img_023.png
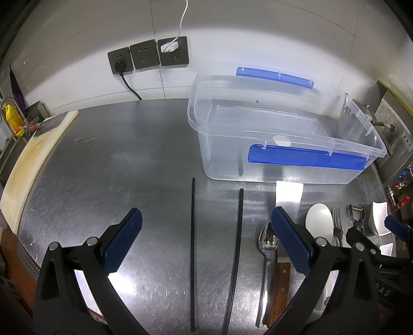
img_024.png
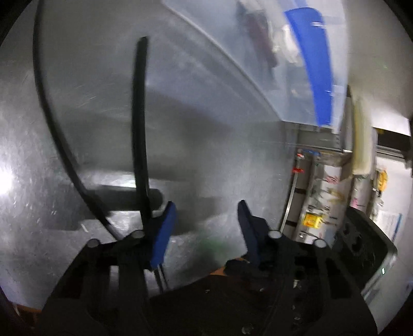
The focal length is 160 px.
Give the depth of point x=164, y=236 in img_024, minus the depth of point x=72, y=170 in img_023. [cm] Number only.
-25.1

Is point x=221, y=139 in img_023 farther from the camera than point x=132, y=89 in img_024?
yes

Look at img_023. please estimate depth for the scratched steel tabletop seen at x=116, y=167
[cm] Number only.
33.8

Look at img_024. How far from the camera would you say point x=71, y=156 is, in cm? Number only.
7.6

